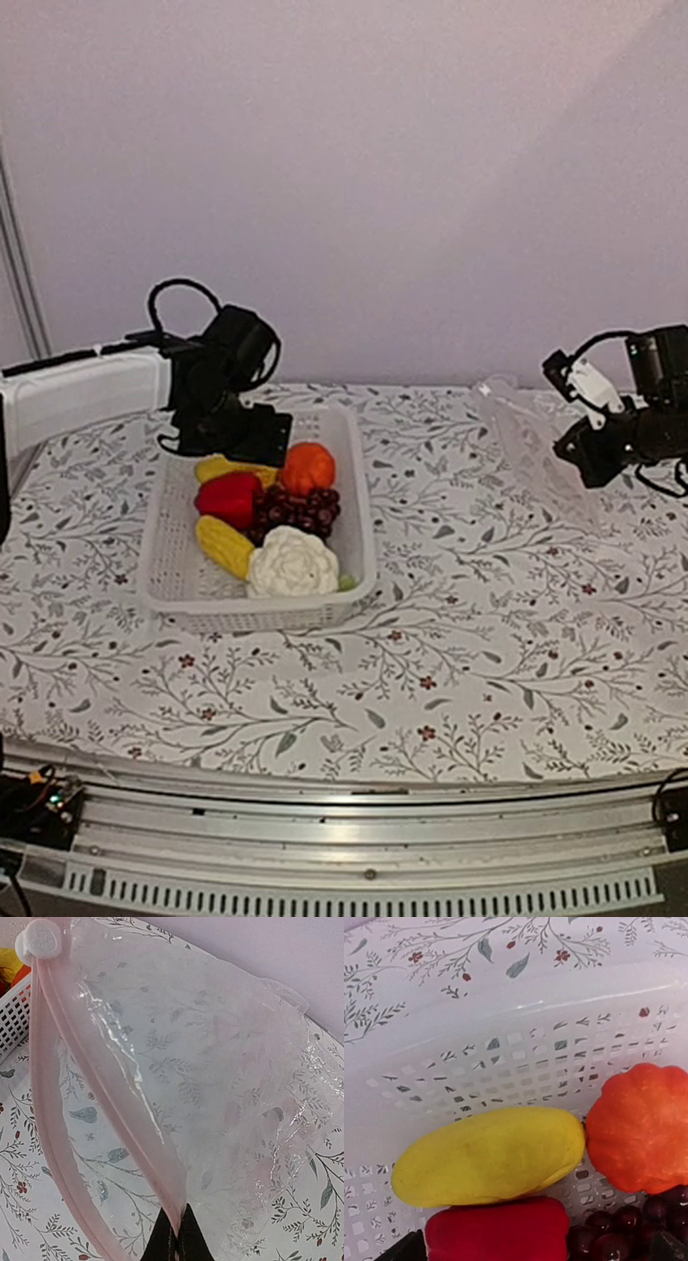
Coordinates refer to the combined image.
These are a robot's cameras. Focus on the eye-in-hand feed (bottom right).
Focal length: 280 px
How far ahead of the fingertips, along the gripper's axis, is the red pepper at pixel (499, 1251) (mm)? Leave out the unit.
21
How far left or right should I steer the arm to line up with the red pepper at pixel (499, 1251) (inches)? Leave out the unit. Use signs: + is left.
0.8
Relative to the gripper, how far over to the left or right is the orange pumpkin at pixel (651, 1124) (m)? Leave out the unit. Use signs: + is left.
-0.058
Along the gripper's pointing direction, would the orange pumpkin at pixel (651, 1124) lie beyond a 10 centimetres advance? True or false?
false
